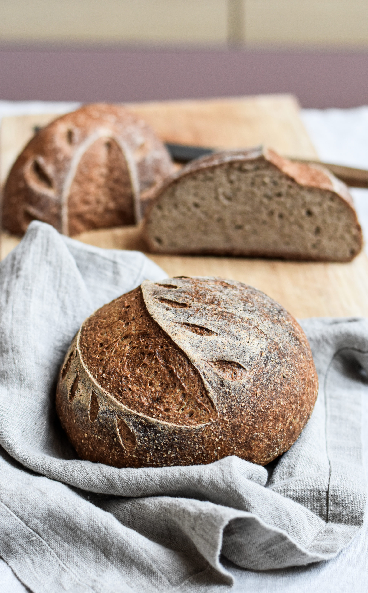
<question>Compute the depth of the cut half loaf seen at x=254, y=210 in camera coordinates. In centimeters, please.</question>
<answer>102.2 cm</answer>
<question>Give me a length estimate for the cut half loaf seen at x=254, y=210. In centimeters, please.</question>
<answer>21.2 cm</answer>
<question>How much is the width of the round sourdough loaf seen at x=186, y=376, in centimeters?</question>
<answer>18.9 cm</answer>
